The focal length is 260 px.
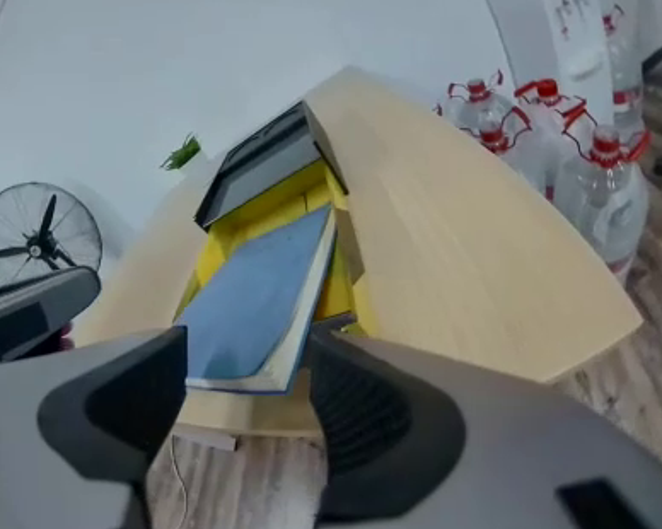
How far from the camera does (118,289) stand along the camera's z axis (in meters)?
0.522

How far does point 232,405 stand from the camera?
0.203 m

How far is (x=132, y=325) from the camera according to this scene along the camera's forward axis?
37.0 centimetres

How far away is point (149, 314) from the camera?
36.4cm

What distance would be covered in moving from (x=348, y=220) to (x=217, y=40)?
897 millimetres

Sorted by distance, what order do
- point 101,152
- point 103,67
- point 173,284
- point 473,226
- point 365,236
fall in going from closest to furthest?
point 473,226, point 365,236, point 173,284, point 103,67, point 101,152

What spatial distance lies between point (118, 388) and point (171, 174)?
48.90 inches

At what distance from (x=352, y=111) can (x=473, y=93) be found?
24.23 inches

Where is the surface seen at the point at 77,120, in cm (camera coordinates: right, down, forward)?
(-115.1, -63.4, 68.5)

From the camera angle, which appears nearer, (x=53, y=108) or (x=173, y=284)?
(x=173, y=284)

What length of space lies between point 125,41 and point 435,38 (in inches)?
46.93

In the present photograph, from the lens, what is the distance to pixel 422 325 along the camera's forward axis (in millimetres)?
187

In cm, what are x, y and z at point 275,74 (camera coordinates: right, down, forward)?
(-16.5, -68.0, 75.4)

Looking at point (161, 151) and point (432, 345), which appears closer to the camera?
point (432, 345)

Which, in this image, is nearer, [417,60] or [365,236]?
[365,236]

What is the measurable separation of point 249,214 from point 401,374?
1.088 feet

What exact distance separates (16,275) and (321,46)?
1931 mm

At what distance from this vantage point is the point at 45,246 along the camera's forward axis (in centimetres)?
85.6

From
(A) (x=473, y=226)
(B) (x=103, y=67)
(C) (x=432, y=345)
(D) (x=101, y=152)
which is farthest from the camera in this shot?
(D) (x=101, y=152)

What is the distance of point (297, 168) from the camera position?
281 mm

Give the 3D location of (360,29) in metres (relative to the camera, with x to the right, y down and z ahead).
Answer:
(0.160, -0.778, 0.682)

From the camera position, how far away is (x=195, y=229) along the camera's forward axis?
501 mm

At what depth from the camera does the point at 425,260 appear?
0.215 meters
